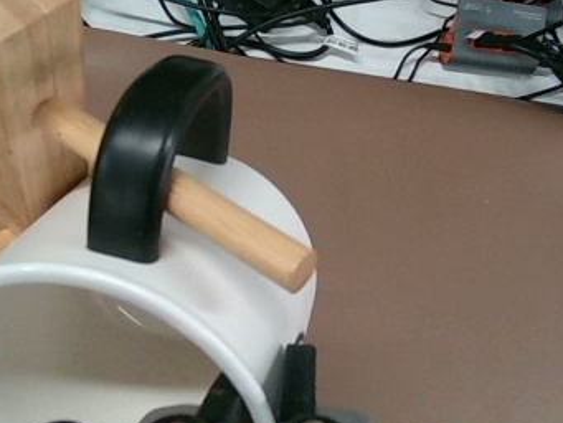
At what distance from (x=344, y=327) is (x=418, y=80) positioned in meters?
0.257

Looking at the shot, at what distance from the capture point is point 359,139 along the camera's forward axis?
1.801ft

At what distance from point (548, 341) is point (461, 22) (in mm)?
295

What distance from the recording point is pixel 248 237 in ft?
0.446

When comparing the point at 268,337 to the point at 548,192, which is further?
the point at 548,192

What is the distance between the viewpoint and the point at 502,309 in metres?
0.515

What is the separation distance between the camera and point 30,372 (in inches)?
7.67

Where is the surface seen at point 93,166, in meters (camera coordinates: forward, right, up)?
(0.135, -0.039, 0.010)

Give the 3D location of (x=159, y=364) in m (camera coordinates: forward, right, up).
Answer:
(0.222, -0.041, -0.051)

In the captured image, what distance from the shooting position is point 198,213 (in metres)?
0.138

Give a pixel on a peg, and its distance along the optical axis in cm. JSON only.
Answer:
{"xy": [222, 227], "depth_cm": 13.7}

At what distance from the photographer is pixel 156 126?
131 millimetres

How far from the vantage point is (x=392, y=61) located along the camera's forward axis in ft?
1.976

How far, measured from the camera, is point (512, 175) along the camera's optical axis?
566mm

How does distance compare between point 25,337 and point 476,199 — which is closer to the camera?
point 25,337

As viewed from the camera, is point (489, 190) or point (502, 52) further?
point (502, 52)

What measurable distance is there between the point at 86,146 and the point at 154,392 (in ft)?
0.325

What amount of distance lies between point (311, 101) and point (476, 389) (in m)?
0.268
